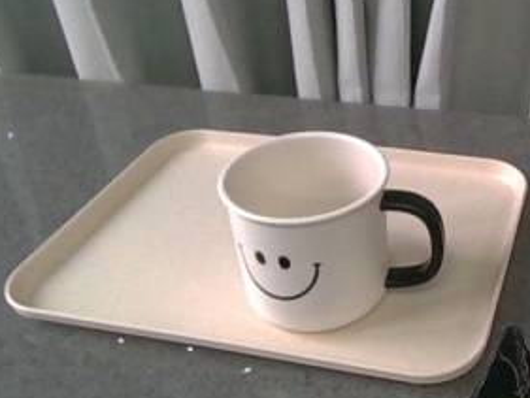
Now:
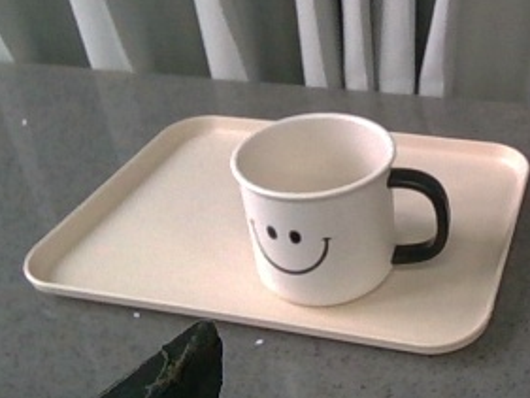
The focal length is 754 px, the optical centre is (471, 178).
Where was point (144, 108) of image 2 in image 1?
[133, 120]
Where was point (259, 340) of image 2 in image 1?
[247, 368]
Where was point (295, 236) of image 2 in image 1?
[284, 262]
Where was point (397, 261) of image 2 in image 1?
[390, 284]
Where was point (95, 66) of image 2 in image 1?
[83, 77]
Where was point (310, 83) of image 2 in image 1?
[303, 95]
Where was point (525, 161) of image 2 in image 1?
[522, 178]
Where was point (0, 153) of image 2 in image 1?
out of view
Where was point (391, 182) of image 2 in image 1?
[384, 204]
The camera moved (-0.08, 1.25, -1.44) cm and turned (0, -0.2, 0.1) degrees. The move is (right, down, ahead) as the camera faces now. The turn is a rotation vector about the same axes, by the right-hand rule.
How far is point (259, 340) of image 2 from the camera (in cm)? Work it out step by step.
Match in image 1: (247, 368)
Lens distortion: small
Corrected for the turn = (247, 368) rotated by (0, 0.2, -0.1) degrees = (250, 368)
Shift in y = 368 - 340 = 28 px
Pixels from centre = 368 - 178 = 190 px
Depth = (focal length · move down - pixels from centre · move ahead) / shift = (754 · 1.25 - 190 · (-1.44)) / 28 = (942.5 - (-273.6)) / 28 = 1216.1 / 28 = 43.4 cm
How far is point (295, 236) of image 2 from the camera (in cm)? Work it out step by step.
Match in image 1: (284, 262)
Lens distortion: small
Corrected for the turn = (284, 262) rotated by (0, 0.2, -0.1) degrees = (287, 262)
Shift in y = 262 - 236 = 26 px
Pixels from centre = 262 - 178 = 84 px
Depth = (focal length · move down - pixels from centre · move ahead) / shift = (754 · 1.25 - 84 · (-1.44)) / 26 = (942.5 - (-120.96)) / 26 = 1063.46 / 26 = 40.9 cm
